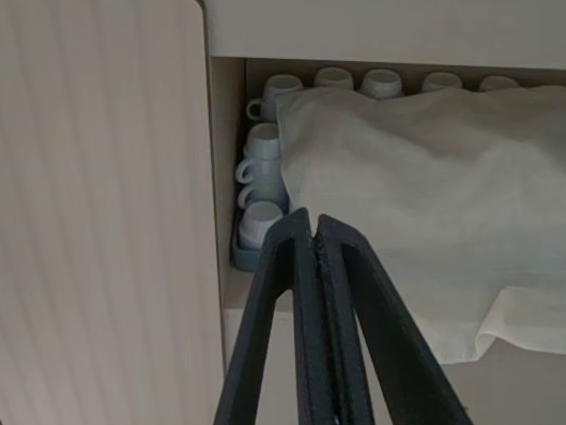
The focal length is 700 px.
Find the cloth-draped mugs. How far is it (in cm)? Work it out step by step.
Location: (530, 214)
Edge pixels: (529, 349), (535, 87)
Span in the image = sqrt((535 - 529)^2 + (349 - 87)^2) = 262 px
True span ≈ 38.0 cm
Distance = focal length * true span / span in the image = 700 * 38.0 / 262 = 101.5 cm
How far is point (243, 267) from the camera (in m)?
1.04
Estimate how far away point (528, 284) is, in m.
0.99
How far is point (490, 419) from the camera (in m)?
1.11
